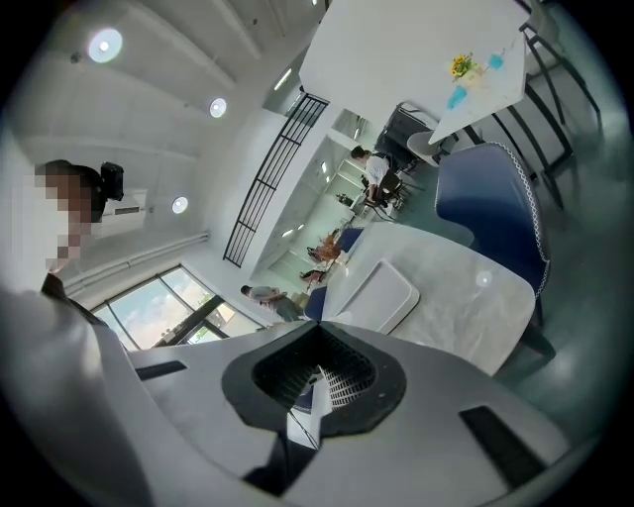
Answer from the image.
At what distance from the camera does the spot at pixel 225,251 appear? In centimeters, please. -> 477.6
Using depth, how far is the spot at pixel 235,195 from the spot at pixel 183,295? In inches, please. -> 128.7
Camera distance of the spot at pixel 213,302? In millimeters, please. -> 3502
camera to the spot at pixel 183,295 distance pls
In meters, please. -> 3.105
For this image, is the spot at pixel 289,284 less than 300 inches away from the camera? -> Yes.
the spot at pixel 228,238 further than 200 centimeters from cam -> Yes.
